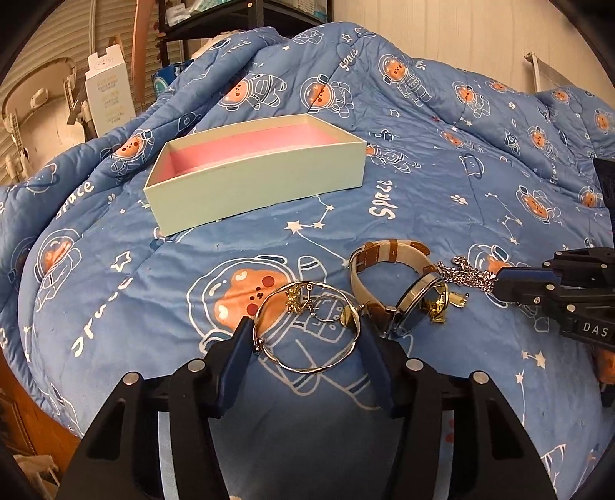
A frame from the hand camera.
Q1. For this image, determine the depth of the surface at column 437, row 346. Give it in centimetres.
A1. 11.1 cm

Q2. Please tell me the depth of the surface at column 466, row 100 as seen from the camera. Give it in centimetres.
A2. 35.7 cm

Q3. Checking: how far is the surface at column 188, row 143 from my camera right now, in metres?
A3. 0.253 m

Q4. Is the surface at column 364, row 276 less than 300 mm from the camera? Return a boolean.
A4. true

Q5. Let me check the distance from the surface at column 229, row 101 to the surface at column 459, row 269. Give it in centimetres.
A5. 39.3 cm

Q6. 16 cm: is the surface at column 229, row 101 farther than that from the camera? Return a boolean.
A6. true

